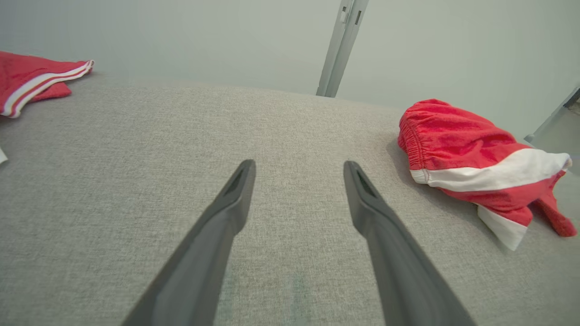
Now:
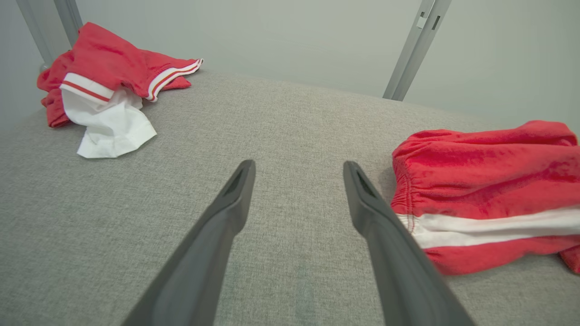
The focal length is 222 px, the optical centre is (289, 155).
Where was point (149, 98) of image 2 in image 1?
[6, 113]
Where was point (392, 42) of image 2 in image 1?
[318, 38]
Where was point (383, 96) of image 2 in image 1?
[316, 93]
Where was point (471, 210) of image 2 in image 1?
hidden
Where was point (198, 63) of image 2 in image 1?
[88, 65]
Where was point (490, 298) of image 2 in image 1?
hidden
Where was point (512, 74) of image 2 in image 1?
[430, 66]
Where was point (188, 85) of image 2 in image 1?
[68, 93]
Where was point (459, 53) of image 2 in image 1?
[382, 47]
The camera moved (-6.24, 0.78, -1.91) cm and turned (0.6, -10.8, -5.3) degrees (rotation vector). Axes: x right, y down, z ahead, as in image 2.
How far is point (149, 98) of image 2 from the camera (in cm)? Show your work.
In image 1: (6, 113)
Lens distortion: too large to triangulate
Depth by eye: about 26.7 cm
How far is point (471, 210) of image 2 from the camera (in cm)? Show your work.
In image 1: hidden, so can't triangulate
Depth by eye: about 16.3 cm
